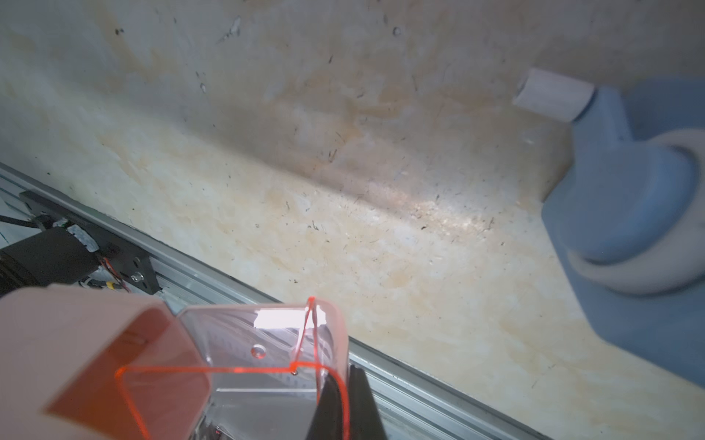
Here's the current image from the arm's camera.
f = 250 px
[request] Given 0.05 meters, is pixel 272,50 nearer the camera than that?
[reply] No.
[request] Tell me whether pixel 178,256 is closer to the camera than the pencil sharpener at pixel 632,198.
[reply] No.
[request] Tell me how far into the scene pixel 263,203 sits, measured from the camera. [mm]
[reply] 181 millimeters.
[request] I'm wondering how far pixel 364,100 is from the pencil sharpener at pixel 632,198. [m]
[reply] 0.10 meters.
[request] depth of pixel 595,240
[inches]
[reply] 2 inches.
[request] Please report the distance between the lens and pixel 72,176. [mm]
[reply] 264 millimeters.
